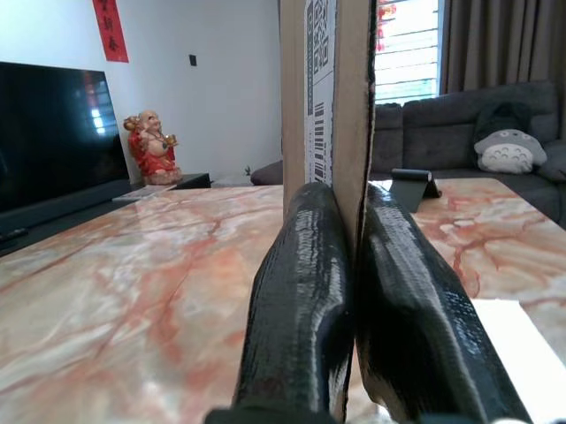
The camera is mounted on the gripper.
depth to the white sheet near (523, 340) - 25 cm
pixel (99, 389) camera range - 28 cm
pixel (68, 347) camera range - 34 cm
depth to pixel (95, 309) - 41 cm
camera range to pixel (225, 320) - 35 cm
pixel (228, 311) to the white sheet near (523, 340) dist - 25 cm
nearer to lens (pixel (543, 234) / pixel (161, 236)) - pixel (543, 234)
pixel (228, 311) depth estimate - 37 cm
